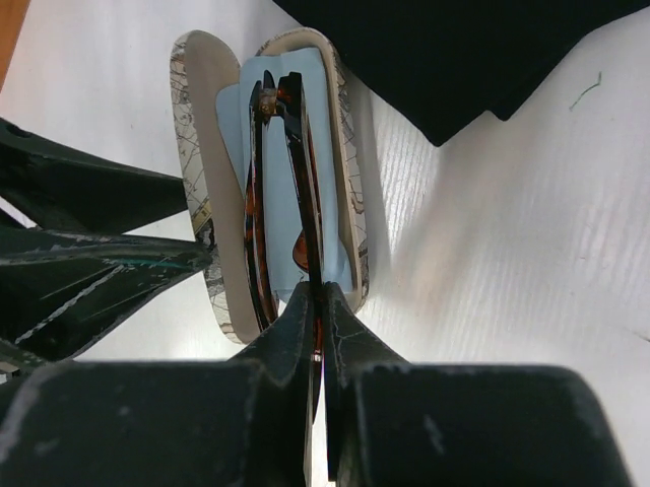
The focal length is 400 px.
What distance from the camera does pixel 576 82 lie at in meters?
0.164

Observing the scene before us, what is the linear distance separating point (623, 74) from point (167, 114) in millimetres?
269

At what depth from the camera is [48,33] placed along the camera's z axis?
1.103 ft

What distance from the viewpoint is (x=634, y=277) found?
0.555 feet

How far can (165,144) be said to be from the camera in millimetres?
295

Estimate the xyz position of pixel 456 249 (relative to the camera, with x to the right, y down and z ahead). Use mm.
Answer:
(68, 2, 204)

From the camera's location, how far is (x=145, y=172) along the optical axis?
0.190m

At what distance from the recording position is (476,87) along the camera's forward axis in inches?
6.51

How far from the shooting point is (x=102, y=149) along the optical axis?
334 mm

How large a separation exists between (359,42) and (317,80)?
27 mm

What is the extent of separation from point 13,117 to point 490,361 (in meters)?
0.480

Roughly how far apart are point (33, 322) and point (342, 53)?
18.3cm

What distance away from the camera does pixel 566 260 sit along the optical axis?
0.181 metres

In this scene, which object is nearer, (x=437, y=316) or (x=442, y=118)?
(x=442, y=118)

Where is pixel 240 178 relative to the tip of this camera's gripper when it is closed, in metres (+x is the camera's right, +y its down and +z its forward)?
(-0.040, -0.050, 0.047)

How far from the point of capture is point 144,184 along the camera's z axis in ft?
0.628

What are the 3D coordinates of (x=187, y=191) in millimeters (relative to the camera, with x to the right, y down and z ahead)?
(-64, -25, 183)

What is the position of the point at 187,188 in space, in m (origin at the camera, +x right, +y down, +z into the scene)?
(-0.064, -0.026, 0.183)

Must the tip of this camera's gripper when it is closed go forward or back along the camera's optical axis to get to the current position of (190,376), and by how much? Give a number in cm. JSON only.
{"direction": "back", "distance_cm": 11.6}

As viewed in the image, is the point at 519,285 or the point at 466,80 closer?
the point at 466,80

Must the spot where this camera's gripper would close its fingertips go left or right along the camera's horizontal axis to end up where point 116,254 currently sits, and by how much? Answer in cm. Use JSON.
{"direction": "left", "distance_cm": 7.9}

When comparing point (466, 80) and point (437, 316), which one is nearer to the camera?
point (466, 80)

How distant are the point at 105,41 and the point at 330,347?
329mm

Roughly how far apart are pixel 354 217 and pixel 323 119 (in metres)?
0.052

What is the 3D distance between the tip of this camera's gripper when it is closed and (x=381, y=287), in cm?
8.9
